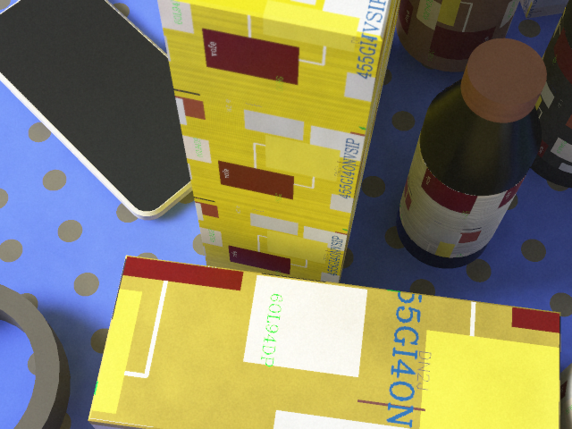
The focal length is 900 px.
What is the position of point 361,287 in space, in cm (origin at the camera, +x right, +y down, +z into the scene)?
(3.2, 3.1, 37.7)

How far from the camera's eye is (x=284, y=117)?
0.290 m

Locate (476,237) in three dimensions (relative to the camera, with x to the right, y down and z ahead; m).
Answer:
(0.090, 0.011, 0.422)

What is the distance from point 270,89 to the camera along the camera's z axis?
0.911 ft

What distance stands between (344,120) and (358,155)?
0.022 metres

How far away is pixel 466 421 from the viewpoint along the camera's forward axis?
35.4cm

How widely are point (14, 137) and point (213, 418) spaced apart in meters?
0.215

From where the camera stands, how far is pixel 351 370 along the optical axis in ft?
1.187

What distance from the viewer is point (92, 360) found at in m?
0.433

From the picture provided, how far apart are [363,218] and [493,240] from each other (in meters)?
0.068

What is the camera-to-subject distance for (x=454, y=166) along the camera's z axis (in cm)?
36.7

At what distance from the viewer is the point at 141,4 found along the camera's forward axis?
0.523 m

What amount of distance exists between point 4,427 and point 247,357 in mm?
135

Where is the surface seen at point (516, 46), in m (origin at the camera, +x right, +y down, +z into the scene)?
(0.088, -0.064, 0.343)

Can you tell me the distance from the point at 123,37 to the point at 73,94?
45mm

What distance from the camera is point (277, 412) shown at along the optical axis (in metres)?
0.354

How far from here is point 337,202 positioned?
1.105ft

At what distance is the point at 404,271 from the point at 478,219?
65mm
